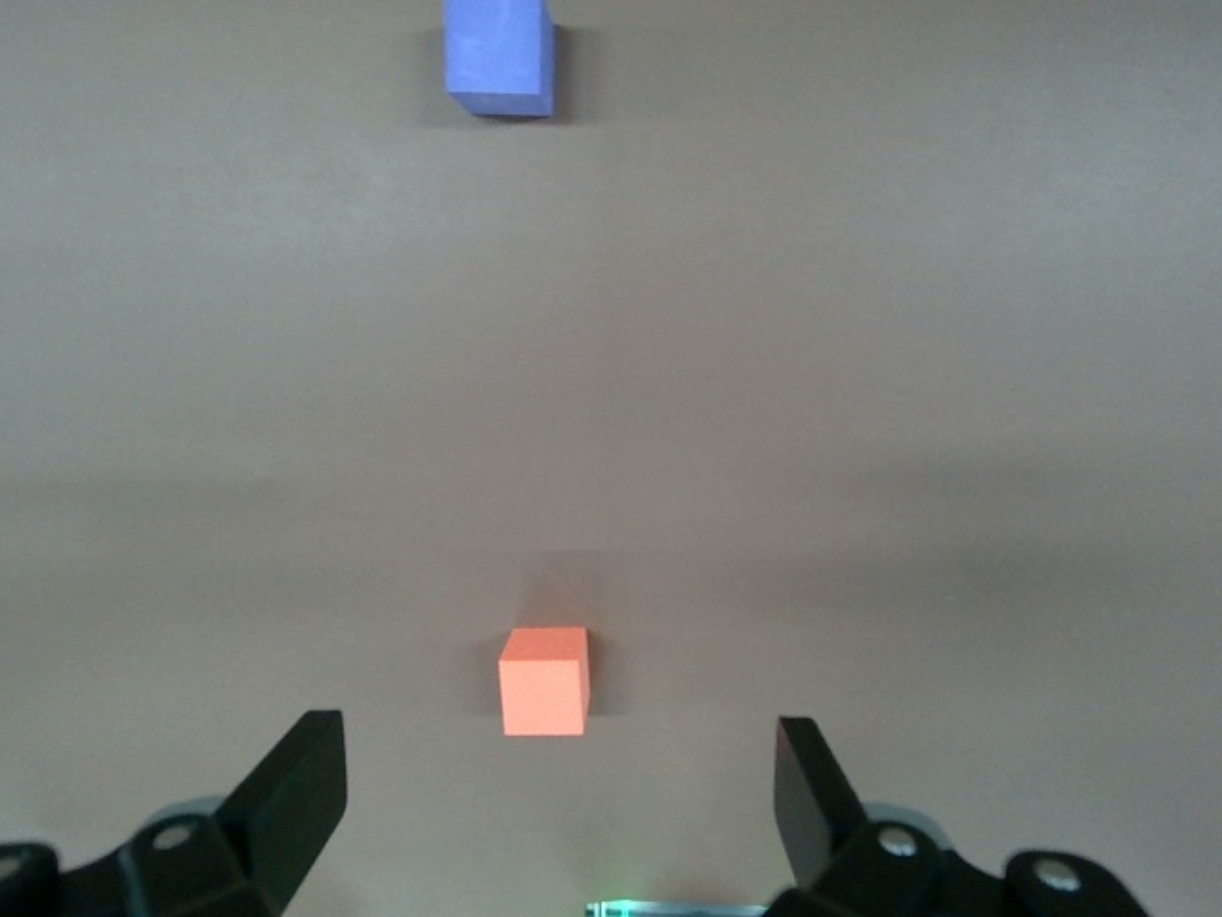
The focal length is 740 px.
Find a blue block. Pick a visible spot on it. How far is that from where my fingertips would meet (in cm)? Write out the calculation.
Where the fingertips would meet: at (567, 730), depth ≈ 16.4 cm
Blue block: at (499, 39), depth ≈ 45.0 cm
Forward = object depth - fingertip depth = 45.0 - 16.4 = 28.6 cm
Right of the fingertips ≈ -6.1 cm
Down from the fingertips ≈ -31.9 cm
Total distance = sqrt(forward^2 + right^2 + down^2) = sqrt(28.6^2 + (-6.1)^2 + (-31.9)^2) = 43.3 cm
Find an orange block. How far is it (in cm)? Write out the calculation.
Location: (545, 660)
Edges: (544, 629), (544, 734)
Size in the image = 734 - 629 = 105 px
Real size ≈ 7.9 cm
Distance from the camera = focal length * real size / size in the image = 740 * 7.9 / 105 = 55.7 cm
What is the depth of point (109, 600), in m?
0.609
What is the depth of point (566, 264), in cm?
53.3
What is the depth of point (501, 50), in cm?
45.2
